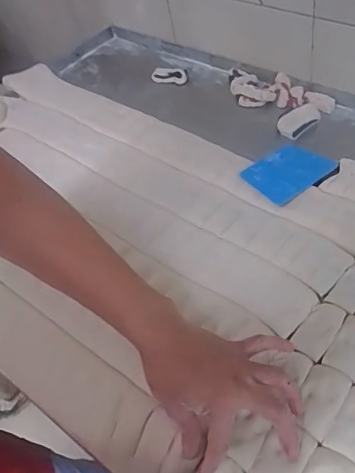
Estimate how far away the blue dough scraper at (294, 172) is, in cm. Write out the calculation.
Edge pixels: (239, 174), (338, 165)
Actual span ≈ 13.9 cm
Span in the image = √((338 − 239)² + (174 − 165)²) = 99 px
Focal length ≈ 450 px
Distance = focal length × actual span ÷ span in the image = 450 × 13.9 ÷ 99 = 63.2 cm
